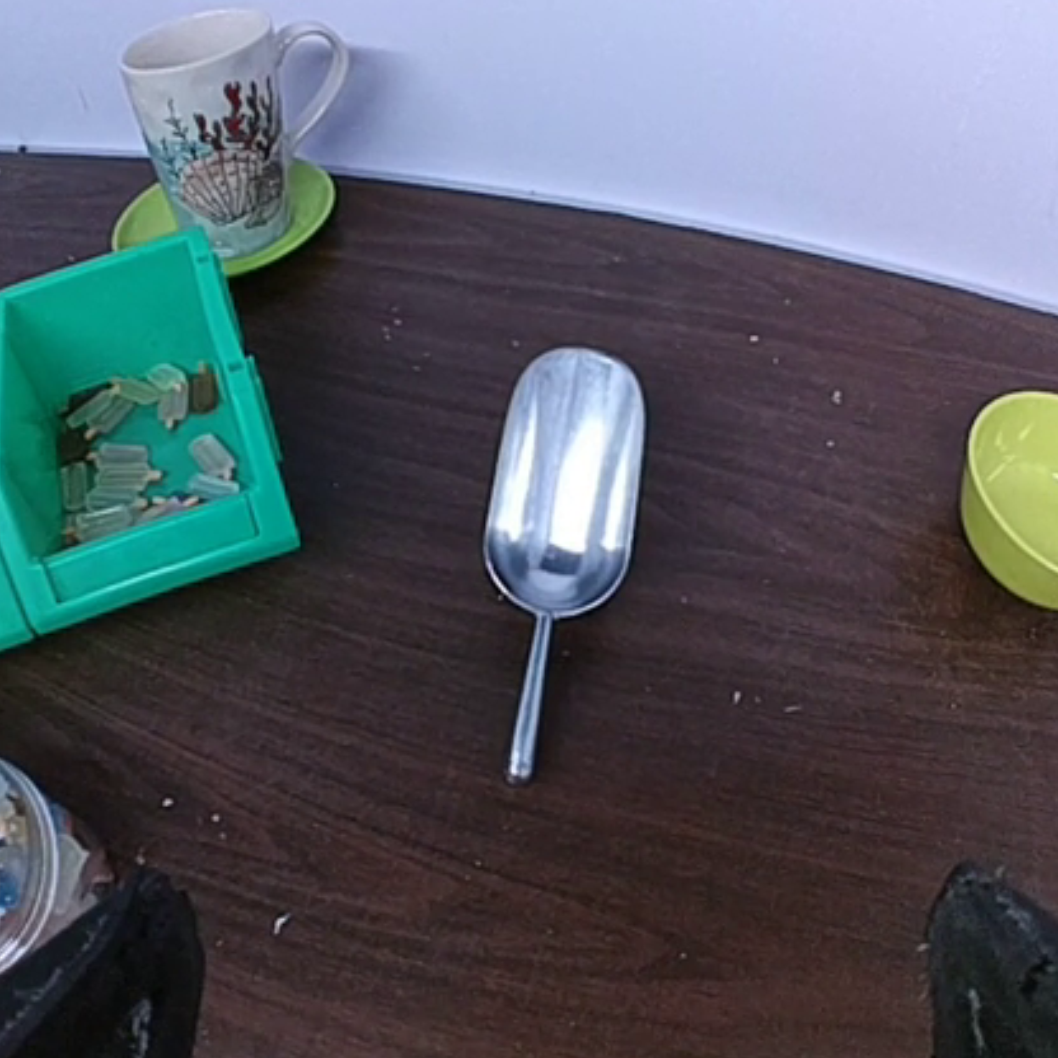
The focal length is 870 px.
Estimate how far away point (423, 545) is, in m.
0.379
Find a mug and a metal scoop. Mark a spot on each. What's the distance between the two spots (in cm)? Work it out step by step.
Mug: at (204, 75), depth ~ 40.6 cm
Metal scoop: at (560, 527), depth ~ 33.5 cm
Difference across the image ~ 30.1 cm
Depth difference = 40.6 - 33.5 = 7.1 cm
Total distance = sqrt(difference across the image**2 + depth difference**2) = sqrt(30.1**2 + 7.1**2) = 30.9 cm
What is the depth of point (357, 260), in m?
0.513
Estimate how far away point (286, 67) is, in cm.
51.9
